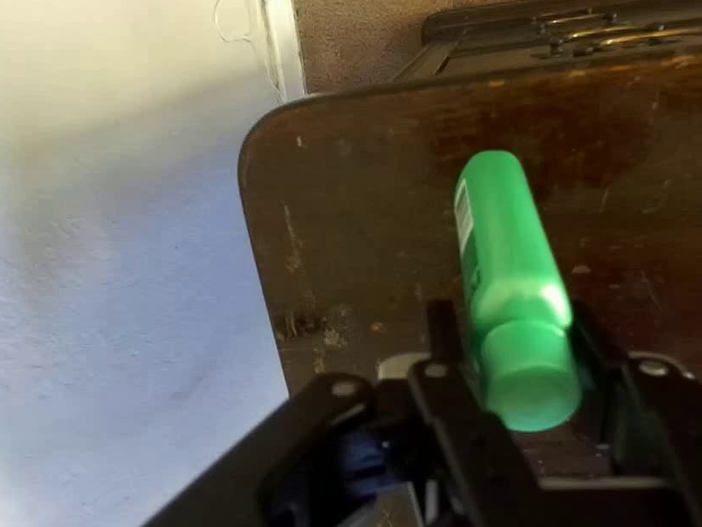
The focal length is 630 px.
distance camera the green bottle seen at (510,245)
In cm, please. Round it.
It's 16cm away.

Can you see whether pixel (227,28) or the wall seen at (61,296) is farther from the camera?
That would be pixel (227,28).

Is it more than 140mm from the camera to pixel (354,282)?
Yes.

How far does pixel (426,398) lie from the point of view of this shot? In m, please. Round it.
About 0.11m.

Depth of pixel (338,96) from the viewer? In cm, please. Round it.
Pixel (338,96) sits about 22cm away.

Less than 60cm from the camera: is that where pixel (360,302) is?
Yes.

